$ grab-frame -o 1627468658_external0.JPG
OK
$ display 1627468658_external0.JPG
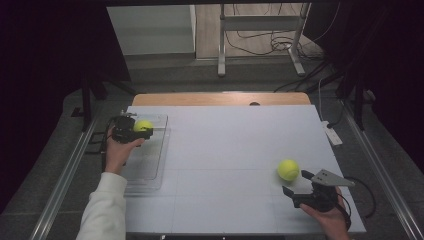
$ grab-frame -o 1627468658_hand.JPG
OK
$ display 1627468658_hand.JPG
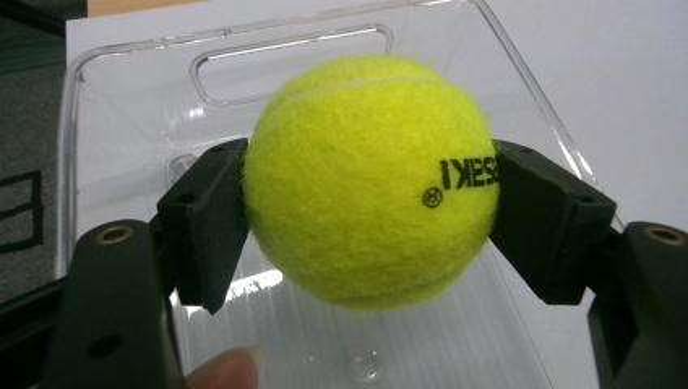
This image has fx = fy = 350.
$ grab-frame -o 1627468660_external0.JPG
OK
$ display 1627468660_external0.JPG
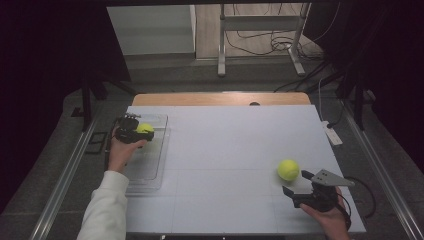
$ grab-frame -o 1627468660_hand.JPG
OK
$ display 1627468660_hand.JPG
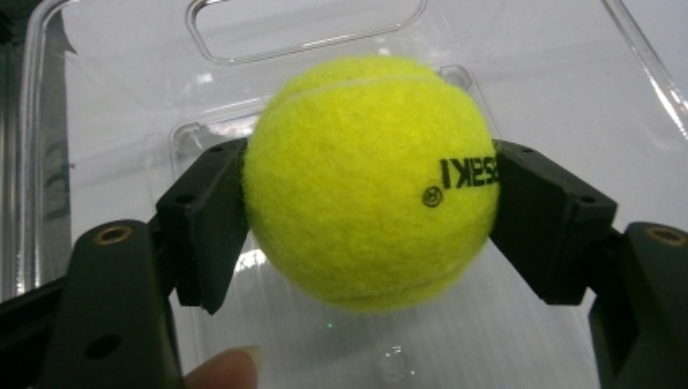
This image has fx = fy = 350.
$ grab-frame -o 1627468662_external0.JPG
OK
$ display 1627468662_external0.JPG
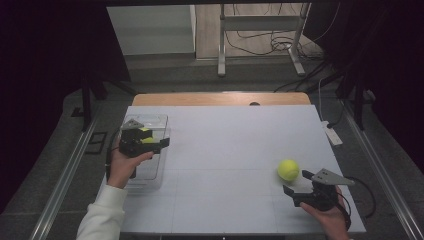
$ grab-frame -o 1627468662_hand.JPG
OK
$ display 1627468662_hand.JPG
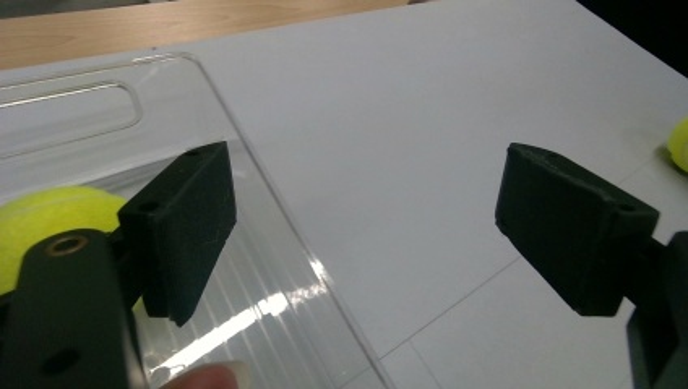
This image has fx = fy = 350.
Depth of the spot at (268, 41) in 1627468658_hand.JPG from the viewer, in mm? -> The camera sees the spot at (268, 41) in 1627468658_hand.JPG at a depth of 138 mm.
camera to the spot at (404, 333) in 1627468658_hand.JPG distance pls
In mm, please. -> As far as I can tell, the spot at (404, 333) in 1627468658_hand.JPG is 161 mm from the camera.
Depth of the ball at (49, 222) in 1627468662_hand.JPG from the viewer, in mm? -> The picture puts the ball at (49, 222) in 1627468662_hand.JPG at a depth of 134 mm.
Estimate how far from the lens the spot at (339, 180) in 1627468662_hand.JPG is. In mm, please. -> Measured from the camera, the spot at (339, 180) in 1627468662_hand.JPG is 256 mm away.
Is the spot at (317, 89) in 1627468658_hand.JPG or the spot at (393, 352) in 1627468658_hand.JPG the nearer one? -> Looking at the spot at (317, 89) in 1627468658_hand.JPG and the spot at (393, 352) in 1627468658_hand.JPG, what sits nearer the lens is the spot at (317, 89) in 1627468658_hand.JPG.
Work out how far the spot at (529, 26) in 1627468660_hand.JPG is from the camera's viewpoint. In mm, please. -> The spot at (529, 26) in 1627468660_hand.JPG appears at a camera distance of 189 mm.
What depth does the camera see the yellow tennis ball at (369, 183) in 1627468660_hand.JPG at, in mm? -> The distance between the lens and the yellow tennis ball at (369, 183) in 1627468660_hand.JPG is 77 mm.
